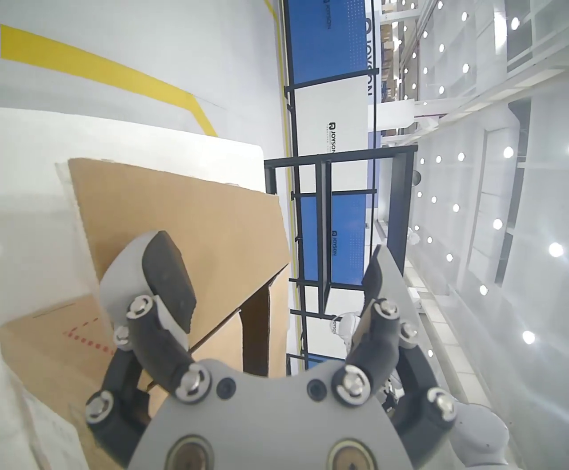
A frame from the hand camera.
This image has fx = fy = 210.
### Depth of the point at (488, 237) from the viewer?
4.130 meters

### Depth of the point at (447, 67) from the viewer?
4.282 meters

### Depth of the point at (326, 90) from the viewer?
2.636 meters

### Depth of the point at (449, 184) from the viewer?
5.136 meters

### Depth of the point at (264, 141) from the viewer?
2.215 meters

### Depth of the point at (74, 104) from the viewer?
0.695 meters

